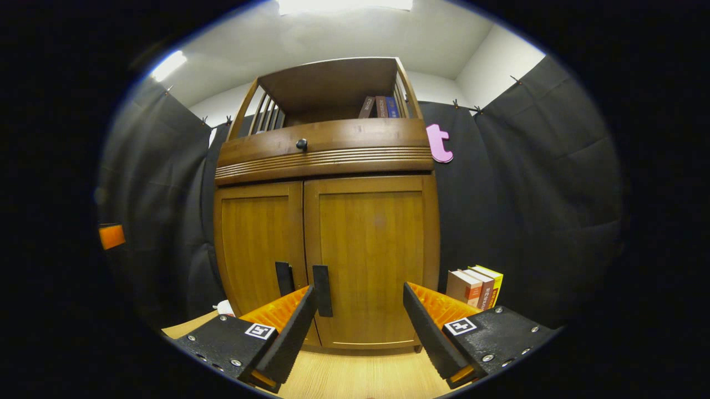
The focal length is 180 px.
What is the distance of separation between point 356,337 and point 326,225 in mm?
344

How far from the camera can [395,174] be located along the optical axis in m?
0.362

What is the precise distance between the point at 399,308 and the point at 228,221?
19.02 inches

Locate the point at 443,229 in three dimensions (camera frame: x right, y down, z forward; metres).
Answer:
(0.489, 0.162, 0.905)

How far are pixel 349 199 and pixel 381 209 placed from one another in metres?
0.071

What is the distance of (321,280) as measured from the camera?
1.085ft

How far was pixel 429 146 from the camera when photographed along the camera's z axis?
364 millimetres

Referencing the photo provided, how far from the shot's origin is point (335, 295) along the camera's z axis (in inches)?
13.55

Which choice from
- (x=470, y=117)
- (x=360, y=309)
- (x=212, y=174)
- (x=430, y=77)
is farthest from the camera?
(x=430, y=77)

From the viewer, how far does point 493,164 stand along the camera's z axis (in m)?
0.922

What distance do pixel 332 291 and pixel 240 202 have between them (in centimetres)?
32.6

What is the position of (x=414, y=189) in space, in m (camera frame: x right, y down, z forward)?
(0.120, -0.033, 0.352)

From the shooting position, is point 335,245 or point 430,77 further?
point 430,77

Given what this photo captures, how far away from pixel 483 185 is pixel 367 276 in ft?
3.363

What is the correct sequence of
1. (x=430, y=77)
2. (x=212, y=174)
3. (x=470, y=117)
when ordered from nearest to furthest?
(x=212, y=174) → (x=470, y=117) → (x=430, y=77)

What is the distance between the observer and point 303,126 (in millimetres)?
395

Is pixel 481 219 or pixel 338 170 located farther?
pixel 481 219

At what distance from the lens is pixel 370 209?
35.7 cm

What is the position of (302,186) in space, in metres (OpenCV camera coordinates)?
(-0.118, -0.043, 0.372)

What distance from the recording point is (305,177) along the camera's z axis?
14.81 inches

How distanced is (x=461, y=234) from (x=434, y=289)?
704 millimetres

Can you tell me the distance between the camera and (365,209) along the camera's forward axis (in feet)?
1.175
